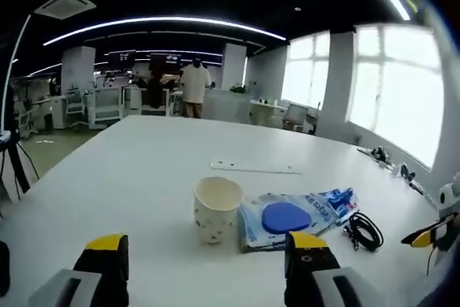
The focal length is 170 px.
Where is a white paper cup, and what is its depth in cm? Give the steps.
Pixel: (218, 195)
Edge pixels: (218, 176), (218, 242)
Size in pixels = 242 - 176 = 66 px
Physical size ~ 9.4 cm
Depth = focal length * physical size / size in pixels = 170 * 9.4 / 66 = 24.2 cm
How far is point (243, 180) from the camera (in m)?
0.407
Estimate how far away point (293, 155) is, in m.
0.604
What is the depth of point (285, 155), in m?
0.593
